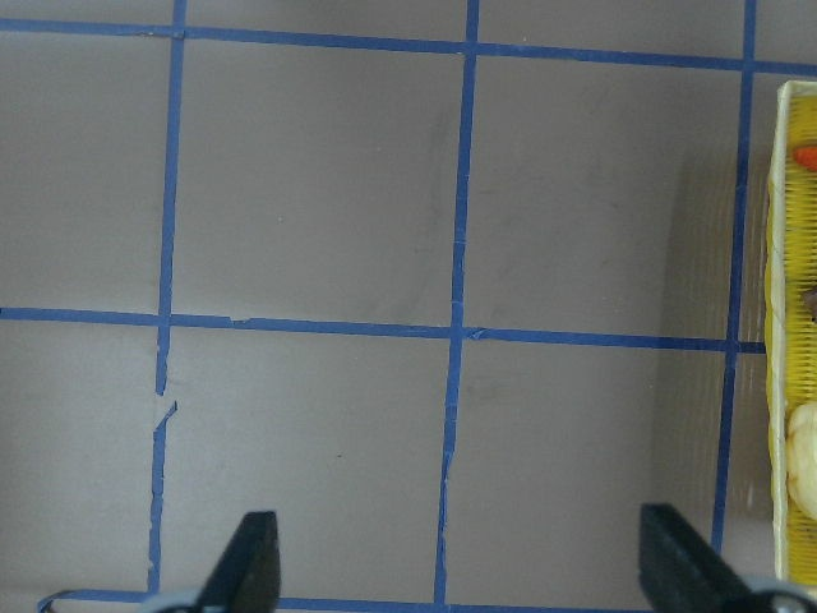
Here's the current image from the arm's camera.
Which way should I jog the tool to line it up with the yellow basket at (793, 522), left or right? right
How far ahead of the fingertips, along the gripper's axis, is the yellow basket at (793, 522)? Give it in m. 0.305 m
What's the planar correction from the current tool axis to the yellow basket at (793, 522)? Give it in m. right by 0.294 m; down by 0.148 m
